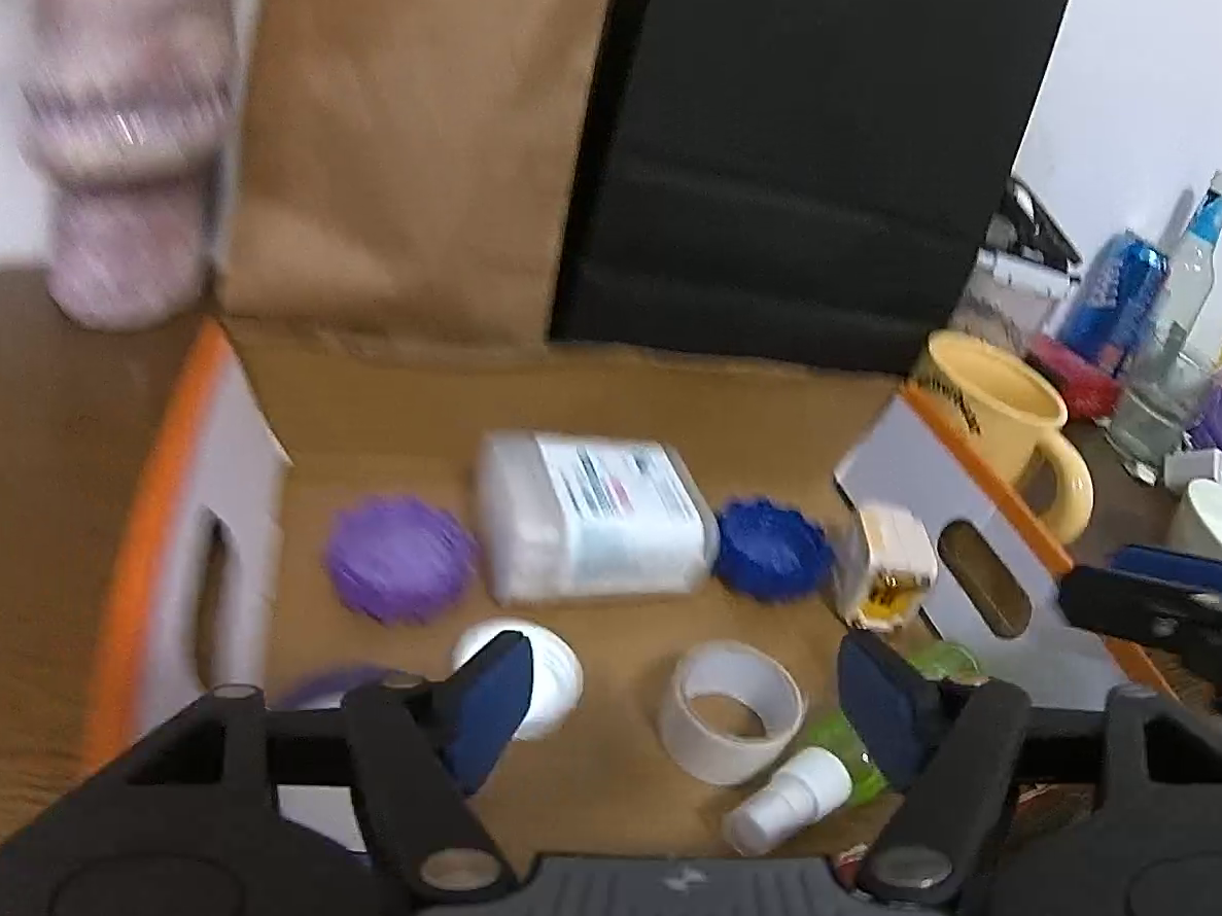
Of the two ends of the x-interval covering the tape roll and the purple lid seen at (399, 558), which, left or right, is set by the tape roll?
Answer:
Right.
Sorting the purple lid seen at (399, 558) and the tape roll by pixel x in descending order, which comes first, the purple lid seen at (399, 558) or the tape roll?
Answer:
The tape roll.
